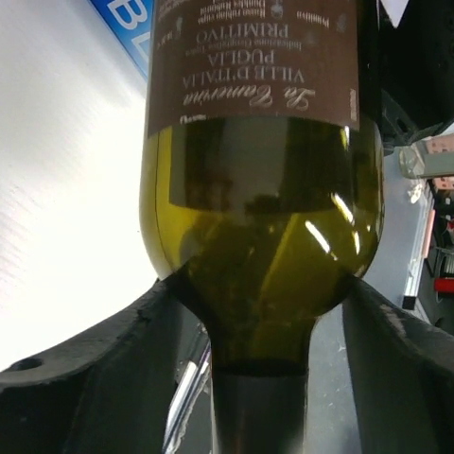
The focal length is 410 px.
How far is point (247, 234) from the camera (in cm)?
9.6
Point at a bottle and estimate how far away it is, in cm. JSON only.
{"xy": [262, 193], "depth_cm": 9.5}
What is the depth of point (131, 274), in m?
0.306
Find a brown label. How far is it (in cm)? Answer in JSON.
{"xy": [253, 57], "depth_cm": 9.5}
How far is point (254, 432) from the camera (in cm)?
10.8
